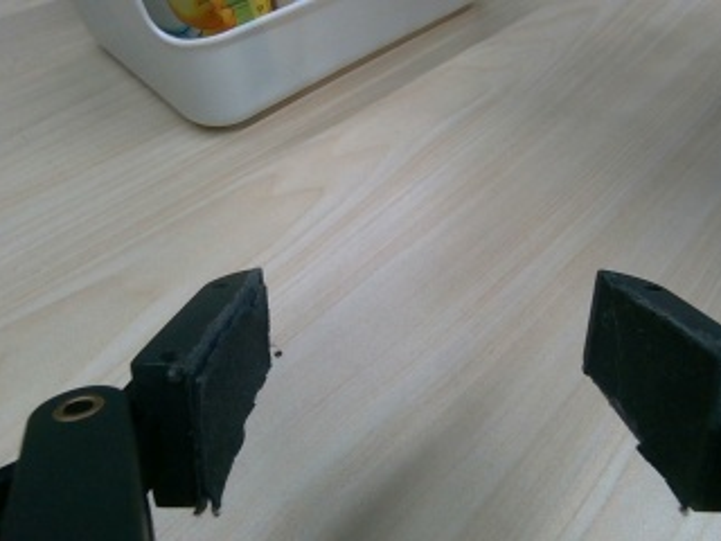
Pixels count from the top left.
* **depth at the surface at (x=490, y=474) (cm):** 14.9
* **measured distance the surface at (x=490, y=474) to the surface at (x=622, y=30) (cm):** 28.6
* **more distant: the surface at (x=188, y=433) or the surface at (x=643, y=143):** surface at (x=643, y=143)
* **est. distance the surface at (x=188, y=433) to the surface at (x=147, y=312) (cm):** 12.7
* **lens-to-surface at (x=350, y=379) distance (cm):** 16.7
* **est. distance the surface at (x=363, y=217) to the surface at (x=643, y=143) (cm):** 14.7
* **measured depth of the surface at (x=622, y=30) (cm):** 29.5
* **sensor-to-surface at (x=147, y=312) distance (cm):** 18.3
